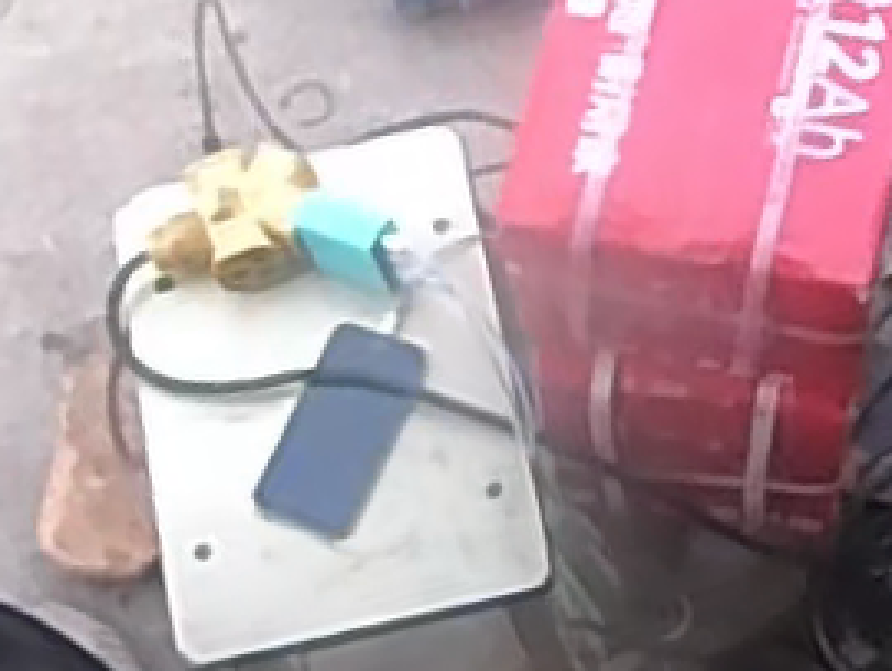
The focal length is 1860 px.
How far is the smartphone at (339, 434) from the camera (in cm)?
117.9
